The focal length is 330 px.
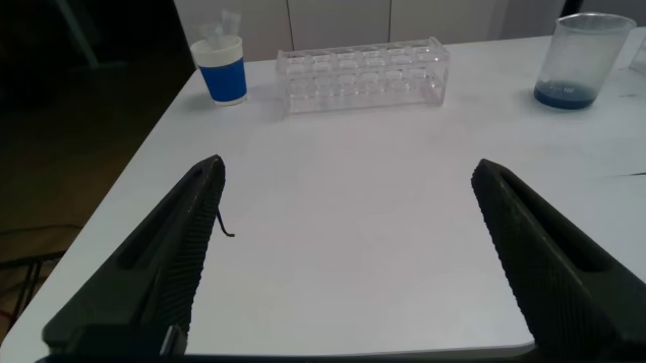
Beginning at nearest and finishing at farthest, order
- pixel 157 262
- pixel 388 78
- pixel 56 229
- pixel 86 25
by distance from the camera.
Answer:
pixel 157 262, pixel 388 78, pixel 56 229, pixel 86 25

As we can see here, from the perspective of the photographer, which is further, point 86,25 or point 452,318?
point 86,25

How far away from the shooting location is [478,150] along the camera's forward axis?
1.284ft

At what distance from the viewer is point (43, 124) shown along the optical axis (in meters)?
2.236

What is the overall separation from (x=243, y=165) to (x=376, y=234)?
0.624ft

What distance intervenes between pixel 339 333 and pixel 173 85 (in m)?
2.725

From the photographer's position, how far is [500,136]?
0.410m

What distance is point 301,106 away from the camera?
0.489 metres

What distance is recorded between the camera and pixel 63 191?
5.438 feet

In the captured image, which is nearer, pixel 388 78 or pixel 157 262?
pixel 157 262

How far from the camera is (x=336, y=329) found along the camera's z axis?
244 millimetres

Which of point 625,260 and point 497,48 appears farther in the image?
point 497,48

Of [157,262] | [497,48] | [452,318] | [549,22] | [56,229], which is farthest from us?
[56,229]

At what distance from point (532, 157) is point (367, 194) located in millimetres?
198

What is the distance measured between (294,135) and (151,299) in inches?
15.49

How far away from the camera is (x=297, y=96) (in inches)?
18.74

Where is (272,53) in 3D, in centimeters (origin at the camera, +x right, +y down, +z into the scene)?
(-21.0, -53.0, 135.0)

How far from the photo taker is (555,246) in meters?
0.080

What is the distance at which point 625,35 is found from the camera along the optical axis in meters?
0.383

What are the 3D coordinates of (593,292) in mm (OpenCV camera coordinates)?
(55, 23, 67)

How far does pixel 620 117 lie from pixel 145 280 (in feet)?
1.827

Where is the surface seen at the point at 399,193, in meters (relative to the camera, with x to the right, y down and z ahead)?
(0.080, 0.013, 0.346)

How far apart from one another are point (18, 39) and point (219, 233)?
3.449m
